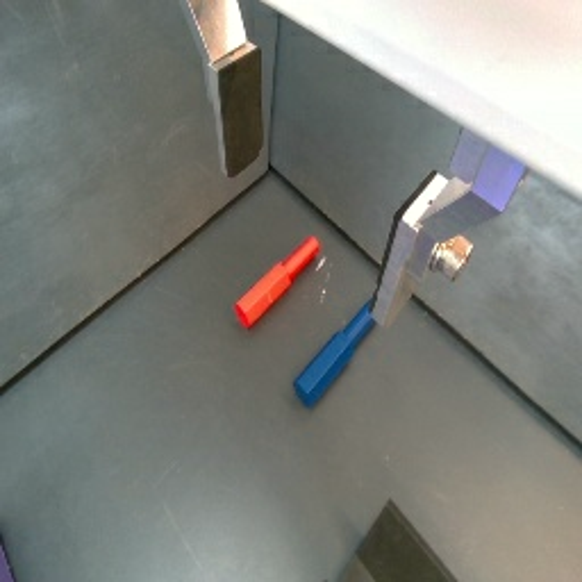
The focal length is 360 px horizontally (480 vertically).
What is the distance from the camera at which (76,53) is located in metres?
0.320

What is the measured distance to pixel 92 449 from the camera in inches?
11.25

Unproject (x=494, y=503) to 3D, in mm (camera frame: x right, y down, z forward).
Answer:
(160, 120, 268)

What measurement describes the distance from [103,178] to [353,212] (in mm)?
251

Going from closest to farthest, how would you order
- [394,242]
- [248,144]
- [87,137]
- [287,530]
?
[394,242]
[248,144]
[287,530]
[87,137]

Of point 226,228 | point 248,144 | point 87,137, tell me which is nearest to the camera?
point 248,144

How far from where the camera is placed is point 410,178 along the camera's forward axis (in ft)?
1.153

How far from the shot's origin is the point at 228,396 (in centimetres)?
30.7

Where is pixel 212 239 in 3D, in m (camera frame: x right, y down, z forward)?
(-0.078, -0.044, 0.391)

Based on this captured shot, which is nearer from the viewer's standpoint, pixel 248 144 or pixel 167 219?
pixel 248 144

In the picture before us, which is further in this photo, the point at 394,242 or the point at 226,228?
the point at 226,228

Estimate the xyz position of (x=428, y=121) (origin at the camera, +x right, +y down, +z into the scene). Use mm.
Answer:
(140, -125, 343)

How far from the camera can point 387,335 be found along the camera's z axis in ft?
1.102

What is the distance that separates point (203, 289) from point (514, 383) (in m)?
0.293

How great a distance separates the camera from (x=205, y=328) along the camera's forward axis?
339mm

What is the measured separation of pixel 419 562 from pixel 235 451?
5.66 inches

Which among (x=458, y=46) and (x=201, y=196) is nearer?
(x=458, y=46)

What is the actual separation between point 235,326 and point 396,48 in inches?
11.16

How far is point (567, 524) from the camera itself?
262 mm

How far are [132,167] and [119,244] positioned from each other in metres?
0.059

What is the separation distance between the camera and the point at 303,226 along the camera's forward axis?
0.401 metres

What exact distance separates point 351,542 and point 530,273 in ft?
0.733

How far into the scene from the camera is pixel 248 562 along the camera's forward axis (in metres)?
0.250
